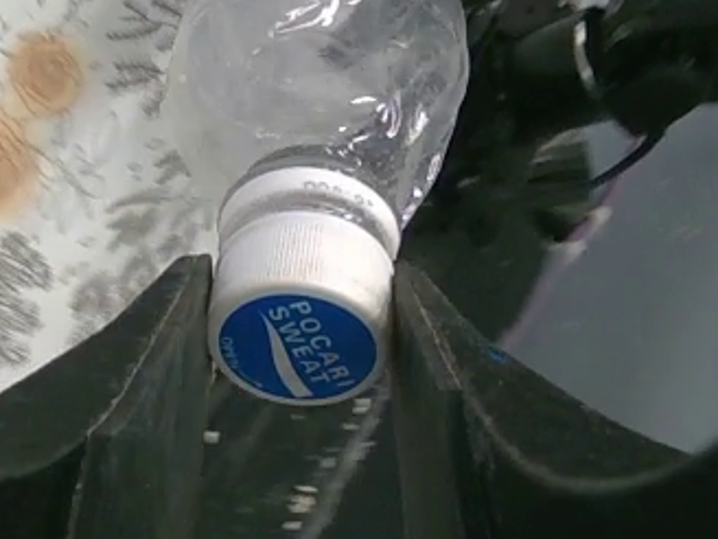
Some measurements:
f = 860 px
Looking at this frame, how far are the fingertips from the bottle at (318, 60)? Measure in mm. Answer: 41mm
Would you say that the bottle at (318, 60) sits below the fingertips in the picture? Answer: no
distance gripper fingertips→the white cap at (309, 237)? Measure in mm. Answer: 21mm
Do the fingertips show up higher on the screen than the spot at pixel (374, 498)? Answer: yes
